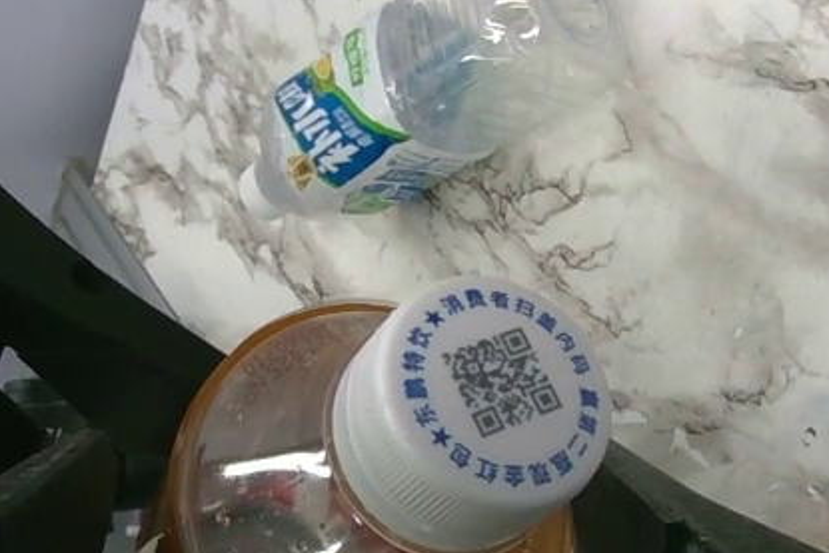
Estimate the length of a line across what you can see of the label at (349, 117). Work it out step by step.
Actual size ≈ 7.0 cm
Opposite edges: (311, 67), (412, 198)
Size in pixels = sqrt((412 - 311)^2 + (198 - 67)^2) = 165 px
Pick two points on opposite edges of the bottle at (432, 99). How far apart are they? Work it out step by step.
Actual size ≈ 6.8 cm
Opposite edges: (382, 8), (468, 163)
Size in pixels = sqrt((468 - 382)^2 + (163 - 8)^2) = 177 px
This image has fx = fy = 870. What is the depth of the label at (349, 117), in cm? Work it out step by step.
Depth = focal length * actual size / size in pixels = 870 * 7.0 / 165 = 36.9 cm
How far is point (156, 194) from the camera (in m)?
0.595
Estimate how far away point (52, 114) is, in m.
0.666
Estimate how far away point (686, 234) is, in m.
0.306
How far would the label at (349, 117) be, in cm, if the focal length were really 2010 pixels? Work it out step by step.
Depth = focal length * actual size / size in pixels = 2010 * 7.0 / 165 = 85.3 cm
